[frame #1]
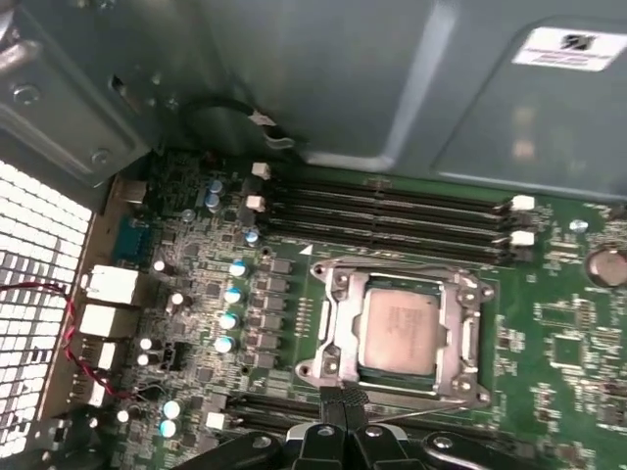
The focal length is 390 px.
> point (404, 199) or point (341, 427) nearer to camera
point (341, 427)
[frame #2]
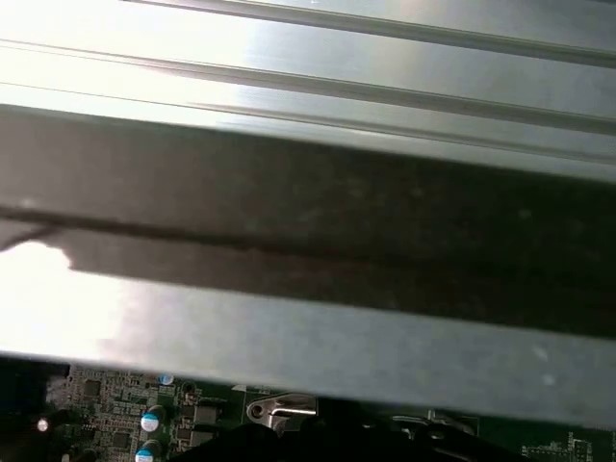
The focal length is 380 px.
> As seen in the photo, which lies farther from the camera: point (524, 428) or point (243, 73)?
point (243, 73)
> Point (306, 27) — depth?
8.1 inches
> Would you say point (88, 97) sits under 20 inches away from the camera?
yes
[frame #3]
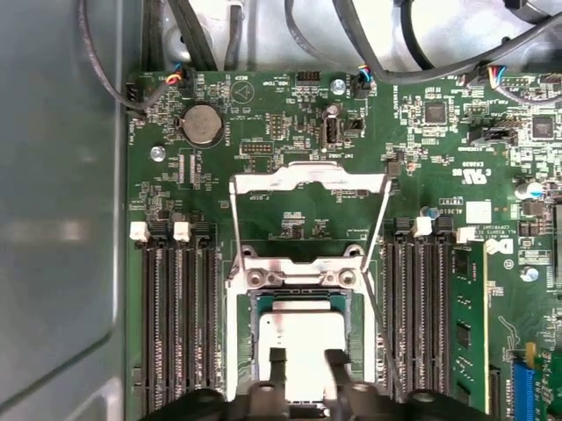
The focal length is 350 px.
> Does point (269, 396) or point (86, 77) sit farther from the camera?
point (86, 77)
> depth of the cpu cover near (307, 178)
5.2 inches
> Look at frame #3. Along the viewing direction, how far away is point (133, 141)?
7.1 inches
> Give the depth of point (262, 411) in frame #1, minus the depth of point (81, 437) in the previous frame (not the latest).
1.3 inches
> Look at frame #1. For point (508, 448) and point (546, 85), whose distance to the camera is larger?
point (508, 448)
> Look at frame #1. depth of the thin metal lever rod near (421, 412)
7.9 inches
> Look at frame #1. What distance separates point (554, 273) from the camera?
8.6 inches
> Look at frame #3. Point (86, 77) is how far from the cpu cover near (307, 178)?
4.1 inches
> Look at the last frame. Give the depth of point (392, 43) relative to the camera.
7.6 inches
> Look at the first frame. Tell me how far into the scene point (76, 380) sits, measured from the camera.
7.6 inches
